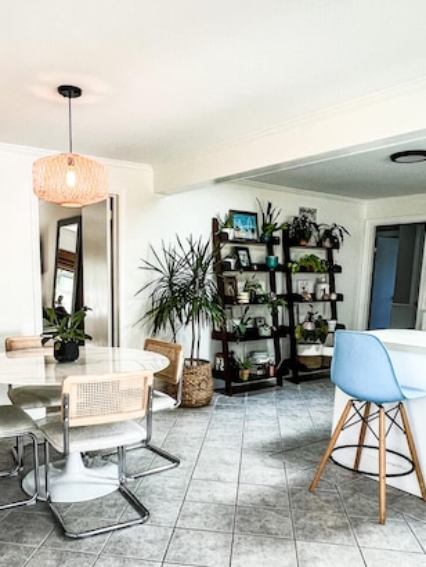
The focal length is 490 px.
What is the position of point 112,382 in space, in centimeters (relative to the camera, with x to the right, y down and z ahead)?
(-49, 49, 227)

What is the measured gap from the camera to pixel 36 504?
2456mm

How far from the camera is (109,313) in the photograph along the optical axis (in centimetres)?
475

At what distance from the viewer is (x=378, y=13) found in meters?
2.11

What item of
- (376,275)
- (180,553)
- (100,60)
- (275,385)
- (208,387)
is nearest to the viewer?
(180,553)

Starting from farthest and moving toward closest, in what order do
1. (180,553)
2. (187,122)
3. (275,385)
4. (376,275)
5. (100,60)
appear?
1. (376,275)
2. (275,385)
3. (187,122)
4. (100,60)
5. (180,553)

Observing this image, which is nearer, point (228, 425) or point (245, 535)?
point (245, 535)

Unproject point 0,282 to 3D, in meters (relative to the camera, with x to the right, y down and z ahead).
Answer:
(-1.75, 0.02, 3.89)

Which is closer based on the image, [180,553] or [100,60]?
[180,553]

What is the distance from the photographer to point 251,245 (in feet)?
18.4

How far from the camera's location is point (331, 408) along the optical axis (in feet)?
15.2

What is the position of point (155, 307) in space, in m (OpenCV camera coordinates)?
(-0.58, 0.28, 4.79)

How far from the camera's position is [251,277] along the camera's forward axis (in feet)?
18.6

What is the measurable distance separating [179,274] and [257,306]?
1.19 metres

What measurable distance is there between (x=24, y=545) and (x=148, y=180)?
3.52m

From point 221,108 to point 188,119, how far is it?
289mm

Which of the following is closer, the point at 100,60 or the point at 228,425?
the point at 100,60

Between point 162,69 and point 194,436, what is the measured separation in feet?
8.21

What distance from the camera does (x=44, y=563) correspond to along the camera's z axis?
1909 millimetres

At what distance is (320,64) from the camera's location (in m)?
2.56

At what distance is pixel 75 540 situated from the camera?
6.92 feet

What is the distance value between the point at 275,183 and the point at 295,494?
368 cm

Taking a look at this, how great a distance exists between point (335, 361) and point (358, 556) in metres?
1.06
